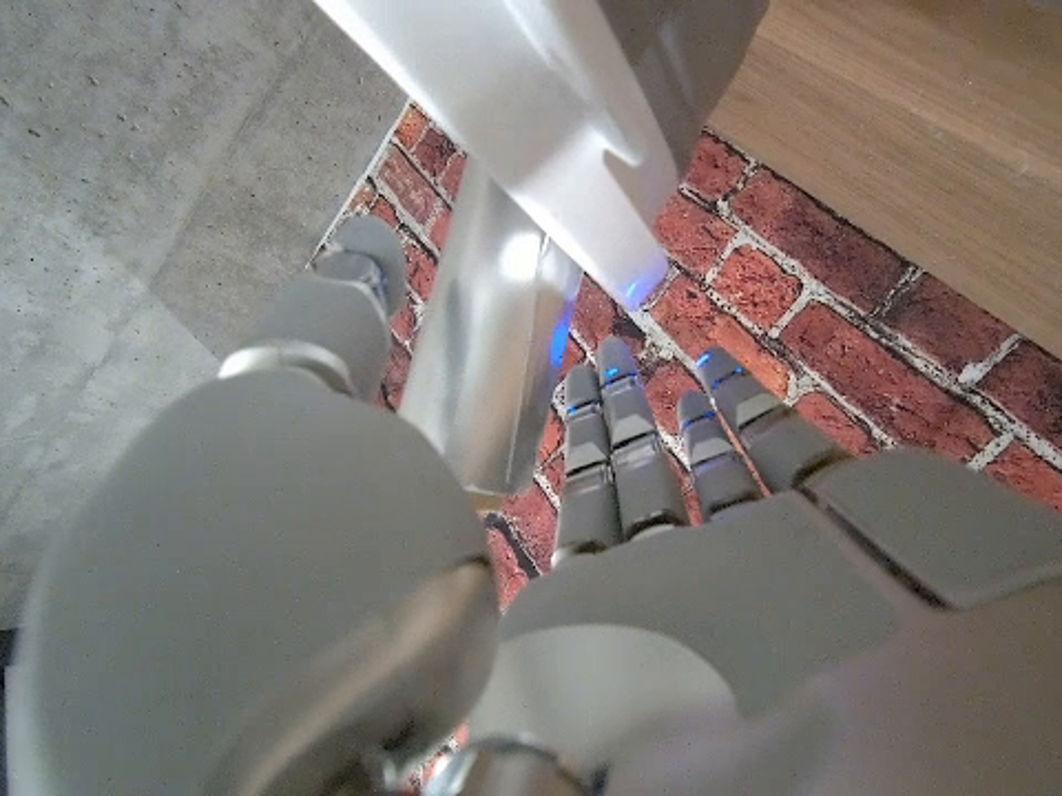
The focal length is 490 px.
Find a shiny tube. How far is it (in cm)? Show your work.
Pixel: (487, 361)
Endpoints: (426, 314), (563, 350)
Size in the image = sqrt((563 - 426)^2 + (350 - 314)^2) = 142 px
True size ≈ 4.0 cm
Distance = focal length * true size / size in the image = 490 * 4.0 / 142 = 13.8 cm
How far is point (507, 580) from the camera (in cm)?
58.7
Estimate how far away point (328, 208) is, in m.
0.90
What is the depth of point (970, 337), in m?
0.42
